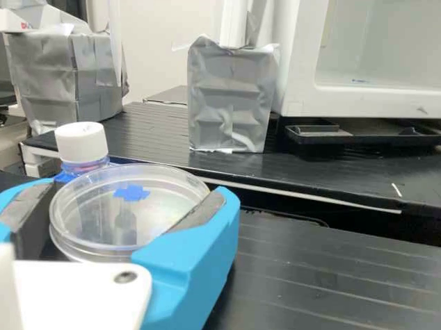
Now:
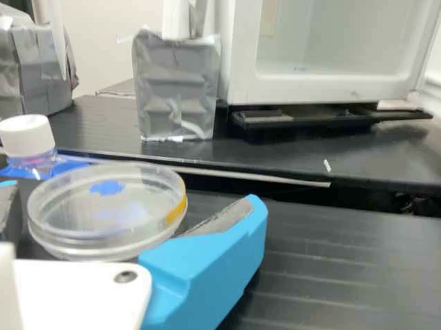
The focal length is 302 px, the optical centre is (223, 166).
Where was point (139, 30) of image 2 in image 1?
[197, 39]
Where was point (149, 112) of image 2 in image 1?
[199, 122]
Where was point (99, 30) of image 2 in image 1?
[147, 40]
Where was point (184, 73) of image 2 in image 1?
[239, 83]
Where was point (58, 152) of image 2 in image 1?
[110, 160]
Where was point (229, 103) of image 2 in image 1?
[282, 115]
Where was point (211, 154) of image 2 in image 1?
[261, 169]
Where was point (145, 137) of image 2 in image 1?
[194, 148]
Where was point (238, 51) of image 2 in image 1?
[297, 61]
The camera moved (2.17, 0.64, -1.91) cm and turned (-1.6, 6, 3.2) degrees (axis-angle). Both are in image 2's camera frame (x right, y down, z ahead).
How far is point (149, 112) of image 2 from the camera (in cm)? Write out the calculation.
Match in image 1: (199, 122)
Lens distortion: small
With the camera's turn undone = (199, 122) rotated by (1.6, -6, -3.2) degrees = (164, 115)
Shift in x = 164 - 149 = 15 px
Pixels from centre = 164 - 223 = -59 px
Depth = (focal length * move right - pixels from centre * move ahead) / shift = (302 * 2.17 - (-59) * (-1.91)) / 15 = (655.34 - 112.69) / 15 = 542.65 / 15 = 36.2 cm
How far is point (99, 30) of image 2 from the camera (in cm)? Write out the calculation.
Match in image 1: (147, 40)
Lens distortion: small
With the camera's turn undone = (147, 40) rotated by (1.6, -6, -3.2) degrees = (104, 31)
Shift in x = 104 - 99 = 5 px, too small to triangulate
Estimated depth ≈ 109.6 cm
